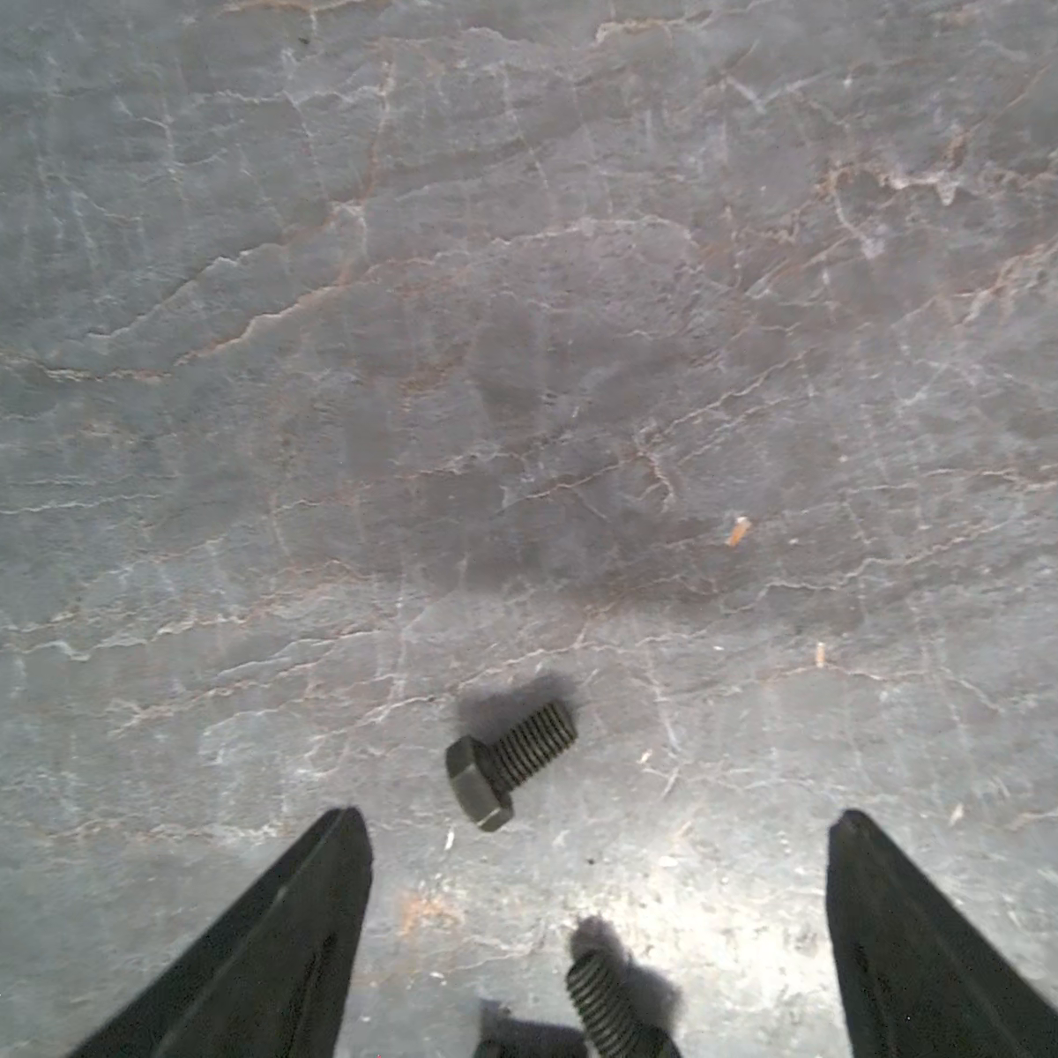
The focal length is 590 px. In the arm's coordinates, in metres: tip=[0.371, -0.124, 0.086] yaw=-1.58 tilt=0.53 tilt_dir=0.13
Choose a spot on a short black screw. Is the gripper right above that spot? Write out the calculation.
Short black screw: at (510, 765)
Spot straight below the gripper: (604, 715)
Gap right in the picture ≈ -0.025 m
Gap up in the picture ≈ -0.009 m
Picture right, in the arm's axes = (cos(yaw), sin(yaw)) = (cos(-1.58), sin(-1.58)) = (-0.009, -1.000)
Picture up, in the arm's axes = (-sin(yaw), cos(yaw)) = (1.000, -0.009)
Move = gap right · picture right + gap up · picture up = -0.025 · (-0.009, -1.000) + (-0.009) · (1.000, -0.009) = (-0.009, 0.025) m
New position = tip + move = (0.371, -0.124) + (-0.009, 0.025) = (0.362, -0.099) m
Length of the move = √((-0.009)² + 0.025²) = 0.027 m
Lined up (within 0.02 m)? 0.027 ≥ 0.02, so no
